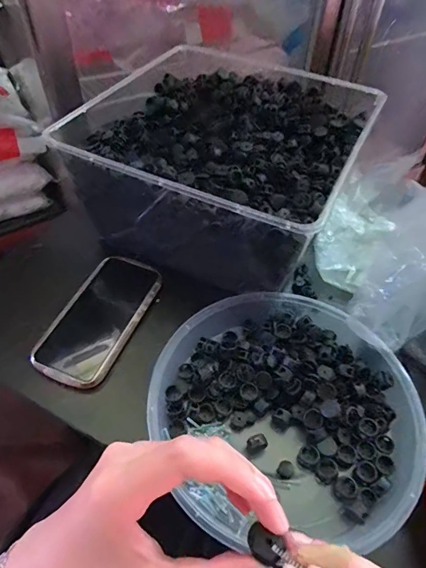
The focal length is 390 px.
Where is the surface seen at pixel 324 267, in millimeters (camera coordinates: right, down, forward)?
(132, -19, 466)

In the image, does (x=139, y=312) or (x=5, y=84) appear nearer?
(x=139, y=312)

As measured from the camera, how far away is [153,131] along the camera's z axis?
49.7 centimetres

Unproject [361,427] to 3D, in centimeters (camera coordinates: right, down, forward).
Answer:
(13.2, 12.7, 34.9)

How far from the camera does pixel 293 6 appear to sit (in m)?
1.017

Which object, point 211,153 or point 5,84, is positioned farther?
point 5,84

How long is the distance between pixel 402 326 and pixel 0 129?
82.5cm

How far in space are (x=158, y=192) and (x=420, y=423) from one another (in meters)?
0.319

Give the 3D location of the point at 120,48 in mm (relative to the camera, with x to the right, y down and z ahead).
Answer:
(-200, -509, 855)

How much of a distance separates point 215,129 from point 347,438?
37.6 cm

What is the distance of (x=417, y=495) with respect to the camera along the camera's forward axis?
0.297 m

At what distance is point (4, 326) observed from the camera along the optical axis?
640 millimetres

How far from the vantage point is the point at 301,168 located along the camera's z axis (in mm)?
439

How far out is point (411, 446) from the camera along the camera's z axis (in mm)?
331

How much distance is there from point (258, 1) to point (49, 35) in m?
0.648

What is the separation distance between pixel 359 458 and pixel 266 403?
9.0 centimetres

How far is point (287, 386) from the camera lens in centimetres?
36.4

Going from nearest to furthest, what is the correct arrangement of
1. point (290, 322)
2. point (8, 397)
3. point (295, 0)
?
point (290, 322) → point (8, 397) → point (295, 0)

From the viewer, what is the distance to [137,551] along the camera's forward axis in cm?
18.0

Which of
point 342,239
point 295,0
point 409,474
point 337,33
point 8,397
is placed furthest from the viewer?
point 295,0

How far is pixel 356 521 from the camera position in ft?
1.020

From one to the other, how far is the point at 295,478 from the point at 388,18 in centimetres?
128.4

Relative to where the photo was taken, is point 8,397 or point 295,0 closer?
point 8,397
